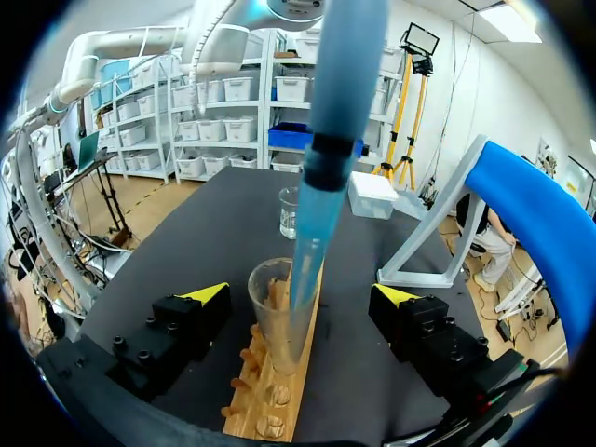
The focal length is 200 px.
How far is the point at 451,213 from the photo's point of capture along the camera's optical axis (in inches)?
82.29

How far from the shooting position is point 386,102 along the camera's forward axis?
169.1 cm

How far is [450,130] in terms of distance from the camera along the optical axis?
1721 millimetres

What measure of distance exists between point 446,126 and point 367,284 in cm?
247.7

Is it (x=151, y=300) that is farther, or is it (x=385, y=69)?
(x=385, y=69)

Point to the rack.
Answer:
[271,401]

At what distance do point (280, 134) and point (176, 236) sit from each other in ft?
4.838

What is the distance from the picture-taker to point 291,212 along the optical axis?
13.50 inches

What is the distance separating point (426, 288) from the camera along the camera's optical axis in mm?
289

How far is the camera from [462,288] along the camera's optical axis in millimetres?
282

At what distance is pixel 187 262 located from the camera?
0.989ft

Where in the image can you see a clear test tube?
(280, 321)

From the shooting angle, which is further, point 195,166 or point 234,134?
point 195,166

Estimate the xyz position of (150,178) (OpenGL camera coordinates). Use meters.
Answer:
(-2.270, 0.591, -2.257)

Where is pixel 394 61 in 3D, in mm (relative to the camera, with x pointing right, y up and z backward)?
(768, 1297, -1112)

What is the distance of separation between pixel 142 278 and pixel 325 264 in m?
0.335

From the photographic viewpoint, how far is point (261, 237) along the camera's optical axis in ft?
1.238

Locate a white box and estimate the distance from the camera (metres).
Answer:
[377,195], 0.429 metres

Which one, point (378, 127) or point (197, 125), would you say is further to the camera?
point (378, 127)

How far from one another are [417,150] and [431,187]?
1.831ft
